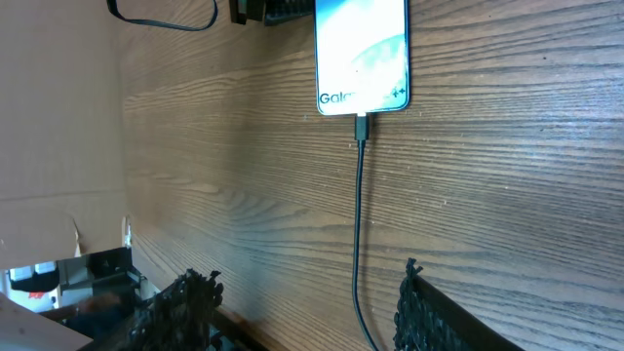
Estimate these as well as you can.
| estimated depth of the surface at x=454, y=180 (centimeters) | 23.2 |
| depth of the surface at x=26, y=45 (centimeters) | 65.6 |
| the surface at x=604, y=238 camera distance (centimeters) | 17.7 |
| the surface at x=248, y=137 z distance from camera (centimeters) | 41.1 |
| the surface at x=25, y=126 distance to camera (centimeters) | 66.2 |
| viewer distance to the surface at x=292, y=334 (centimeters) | 37.9 |
